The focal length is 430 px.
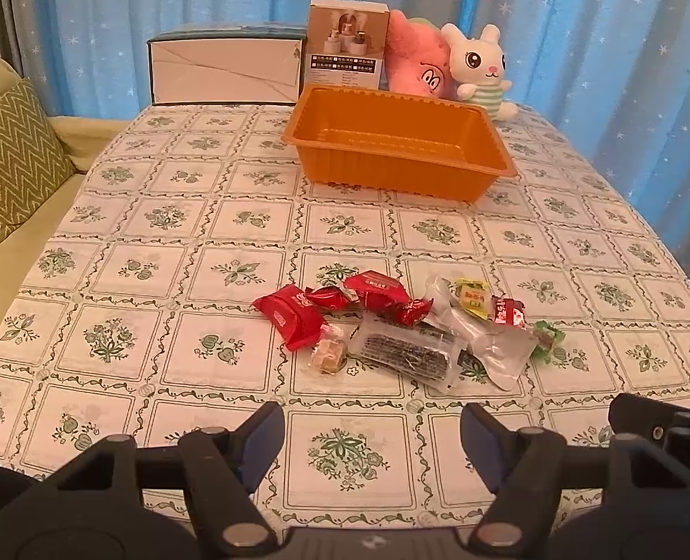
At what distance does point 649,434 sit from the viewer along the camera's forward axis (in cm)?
13.7

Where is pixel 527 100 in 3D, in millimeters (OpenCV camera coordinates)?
(434, -444, 922)

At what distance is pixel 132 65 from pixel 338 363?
122.0 centimetres

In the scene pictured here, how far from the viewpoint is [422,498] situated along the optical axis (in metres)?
0.257

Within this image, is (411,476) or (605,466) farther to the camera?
(411,476)

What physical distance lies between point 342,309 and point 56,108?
1.438 metres

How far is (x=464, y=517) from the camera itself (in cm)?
24.7

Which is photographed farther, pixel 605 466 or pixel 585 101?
pixel 585 101

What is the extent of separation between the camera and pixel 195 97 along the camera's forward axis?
2.276 ft

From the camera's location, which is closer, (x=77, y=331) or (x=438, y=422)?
(x=438, y=422)

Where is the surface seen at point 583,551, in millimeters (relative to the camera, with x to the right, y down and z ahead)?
(35, 40, 47)

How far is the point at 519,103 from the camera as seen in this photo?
0.908 m

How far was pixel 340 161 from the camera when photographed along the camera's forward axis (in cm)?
48.4

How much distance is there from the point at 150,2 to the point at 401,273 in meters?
1.091

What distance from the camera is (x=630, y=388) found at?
0.329 m

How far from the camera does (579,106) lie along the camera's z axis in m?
0.907

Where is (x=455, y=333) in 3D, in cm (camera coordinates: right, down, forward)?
(9.1, 4.4, 34.9)

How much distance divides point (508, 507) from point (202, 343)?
31.1 cm

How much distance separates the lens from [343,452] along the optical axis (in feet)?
0.921

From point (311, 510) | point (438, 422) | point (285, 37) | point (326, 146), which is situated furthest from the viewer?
point (285, 37)

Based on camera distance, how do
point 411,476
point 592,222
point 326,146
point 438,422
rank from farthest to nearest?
1. point 592,222
2. point 326,146
3. point 438,422
4. point 411,476

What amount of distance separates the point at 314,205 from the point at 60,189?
1.035m

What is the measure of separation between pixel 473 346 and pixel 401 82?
54.8cm
